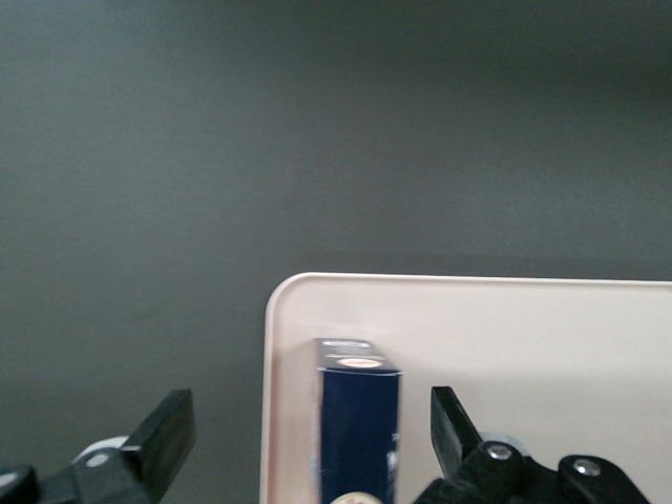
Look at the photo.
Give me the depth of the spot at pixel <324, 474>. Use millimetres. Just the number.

184

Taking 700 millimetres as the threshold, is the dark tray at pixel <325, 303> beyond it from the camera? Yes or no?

Can't see any dark tray

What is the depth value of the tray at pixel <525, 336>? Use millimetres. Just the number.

338

